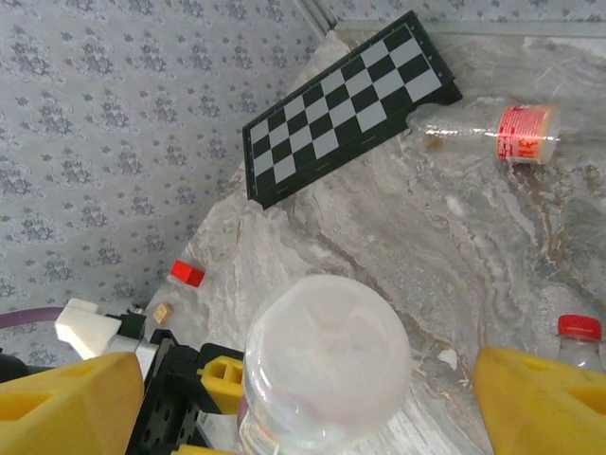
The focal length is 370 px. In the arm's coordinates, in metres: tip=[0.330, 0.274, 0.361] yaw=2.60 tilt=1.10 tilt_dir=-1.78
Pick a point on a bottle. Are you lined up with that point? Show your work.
Bottle: at (327, 355)
Going straight down, the gripper lands at: (362, 383)
Gap right in the image: about -0.010 m
Gap up in the image: about 0.009 m
Image right, in the arm's axes = (cos(yaw), sin(yaw)) = (cos(2.60), sin(2.60)) = (-0.857, 0.516)
Image up, in the arm's axes = (-sin(yaw), cos(yaw)) = (-0.516, -0.857)
Move = gap right * image right + gap up * image up = -0.010 * (-0.857, 0.516) + 0.009 * (-0.516, -0.857) = (0.004, -0.013) m
Target = tip + move = (0.330, 0.274) + (0.004, -0.013) = (0.334, 0.261) m
Distance to move = sqrt(0.004^2 + (-0.013)^2) = 0.014 m
Lined up (within 0.02 m)? 0.014 < 0.02, so yes
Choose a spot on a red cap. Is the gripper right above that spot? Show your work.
Red cap: at (571, 324)
Going straight down, the gripper lands at: (362, 383)
Gap right in the image: about 0.071 m
Gap up in the image: about 0.070 m
Image right, in the arm's axes = (cos(yaw), sin(yaw)) = (cos(2.60), sin(2.60)) = (-0.857, 0.516)
Image up, in the arm's axes = (-sin(yaw), cos(yaw)) = (-0.516, -0.857)
Move = gap right * image right + gap up * image up = 0.071 * (-0.857, 0.516) + 0.070 * (-0.516, -0.857) = (-0.097, -0.023) m
Target = tip + move = (0.330, 0.274) + (-0.097, -0.023) = (0.233, 0.251) m
Distance to move = sqrt((-0.097)^2 + (-0.023)^2) = 0.100 m
Lined up (within 0.02 m)? 0.100 >= 0.02, so no
